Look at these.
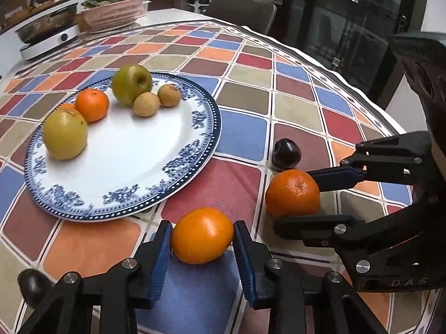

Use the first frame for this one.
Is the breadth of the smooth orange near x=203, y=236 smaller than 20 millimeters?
no
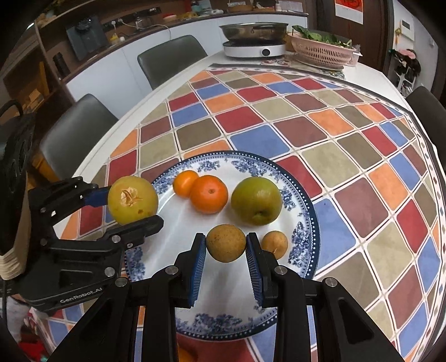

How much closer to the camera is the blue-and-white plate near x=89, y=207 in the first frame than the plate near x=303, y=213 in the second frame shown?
30 millimeters
